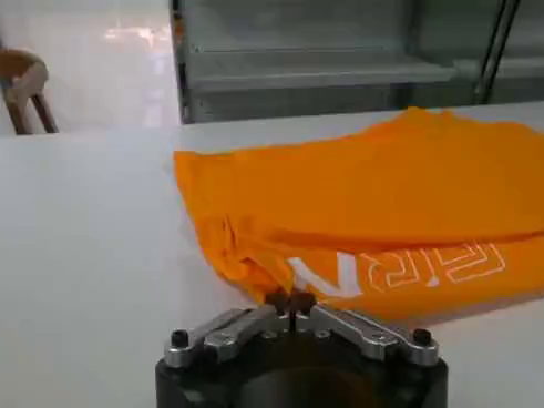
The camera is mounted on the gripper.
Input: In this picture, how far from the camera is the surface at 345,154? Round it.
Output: 47 centimetres
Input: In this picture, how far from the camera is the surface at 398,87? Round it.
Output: 158 centimetres
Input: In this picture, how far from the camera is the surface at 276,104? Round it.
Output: 150 centimetres
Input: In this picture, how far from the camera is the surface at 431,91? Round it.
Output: 141 centimetres
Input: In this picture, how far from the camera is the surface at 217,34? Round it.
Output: 135 centimetres
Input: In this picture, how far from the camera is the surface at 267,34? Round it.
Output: 139 centimetres
